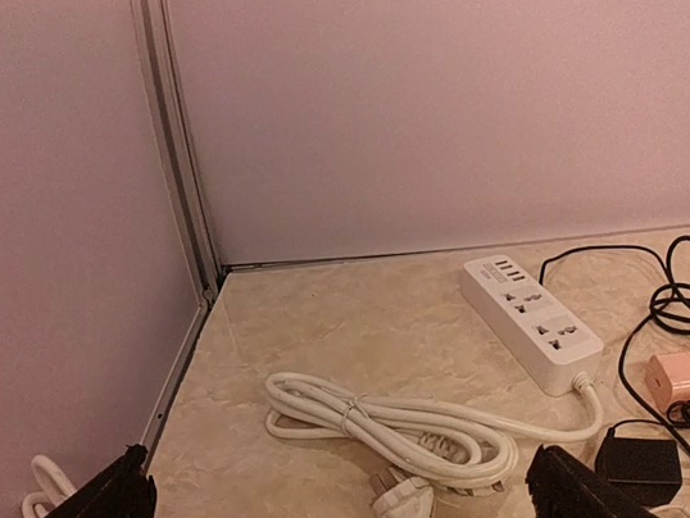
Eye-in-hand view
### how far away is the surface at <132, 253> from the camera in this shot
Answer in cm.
It's 38.0 centimetres away.

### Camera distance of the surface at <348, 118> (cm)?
Depth: 47.0 centimetres.

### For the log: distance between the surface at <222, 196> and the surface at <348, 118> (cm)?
Looks like 17.1 centimetres.

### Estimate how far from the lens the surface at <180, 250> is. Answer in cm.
The surface at <180, 250> sits about 49.2 centimetres away.

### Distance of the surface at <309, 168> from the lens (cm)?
49.6 centimetres.

